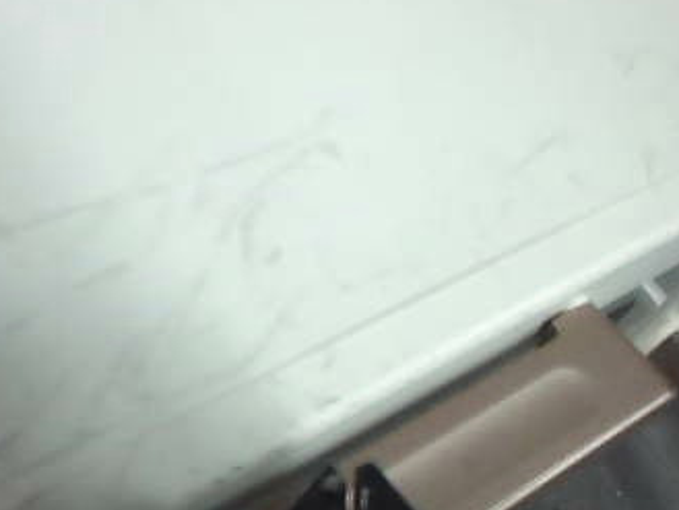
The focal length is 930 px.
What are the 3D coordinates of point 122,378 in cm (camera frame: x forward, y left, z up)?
(14.9, 3.4, -2.0)

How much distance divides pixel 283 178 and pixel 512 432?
0.065 metres

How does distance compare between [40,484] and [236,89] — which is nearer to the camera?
[40,484]

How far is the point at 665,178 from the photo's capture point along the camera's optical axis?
0.207 m

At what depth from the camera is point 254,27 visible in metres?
0.202

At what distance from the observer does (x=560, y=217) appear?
0.634 ft

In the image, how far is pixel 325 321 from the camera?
0.165 m

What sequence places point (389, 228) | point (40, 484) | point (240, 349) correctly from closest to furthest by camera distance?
1. point (40, 484)
2. point (240, 349)
3. point (389, 228)

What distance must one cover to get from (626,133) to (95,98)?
4.57 inches

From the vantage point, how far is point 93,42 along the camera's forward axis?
18.8cm

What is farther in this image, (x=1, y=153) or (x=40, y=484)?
(x=1, y=153)

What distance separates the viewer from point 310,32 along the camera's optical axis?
206 mm

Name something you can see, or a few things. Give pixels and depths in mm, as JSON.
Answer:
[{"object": "handle", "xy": [543, 413], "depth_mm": 180}]

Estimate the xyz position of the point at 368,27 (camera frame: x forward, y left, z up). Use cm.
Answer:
(21.1, -0.7, 5.1)

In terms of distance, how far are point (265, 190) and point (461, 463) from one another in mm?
62

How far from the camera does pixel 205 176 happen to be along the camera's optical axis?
6.94 inches

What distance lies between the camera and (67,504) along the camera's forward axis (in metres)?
0.136

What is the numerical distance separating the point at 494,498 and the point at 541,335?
0.138ft
